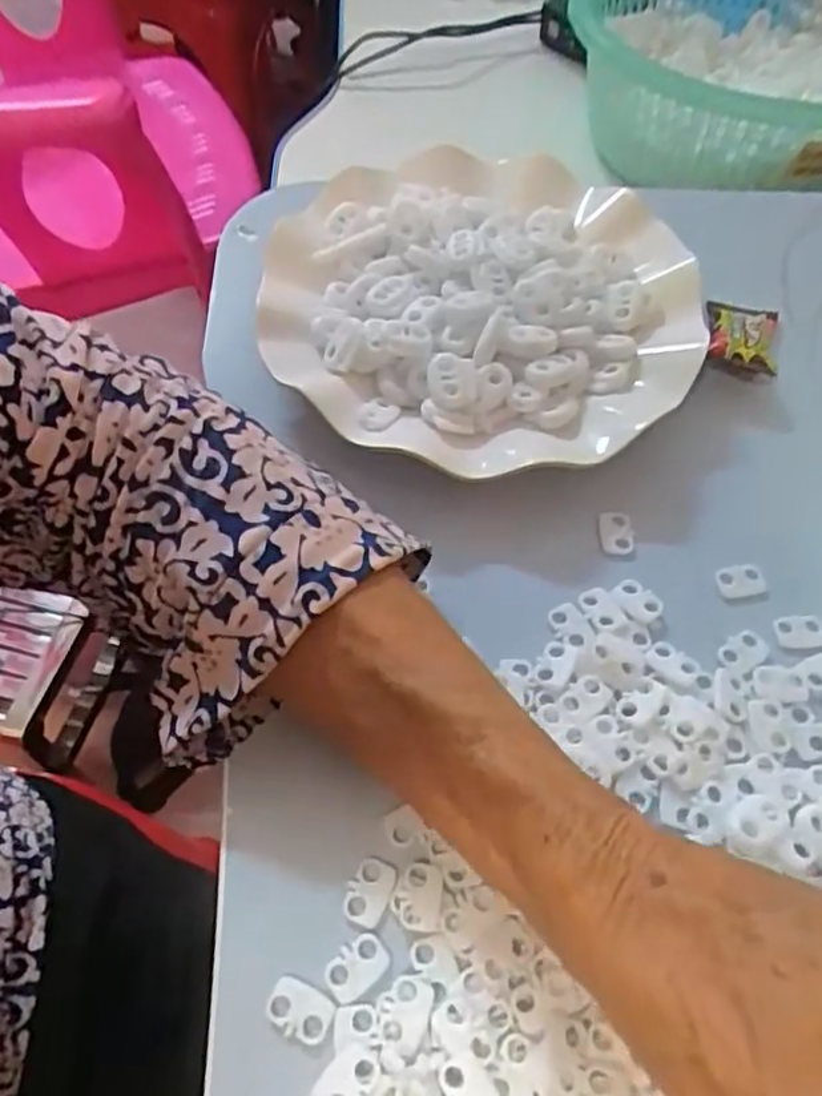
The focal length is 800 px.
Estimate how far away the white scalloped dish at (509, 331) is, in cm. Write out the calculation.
Opposite edges: (257, 317), (705, 317)
Actual span ≈ 19.4 cm
Span in the image = 705 - 257 = 448 px
Distance from the camera = focal length × actual span / span in the image = 800 × 19.4 / 448 = 34.6 cm
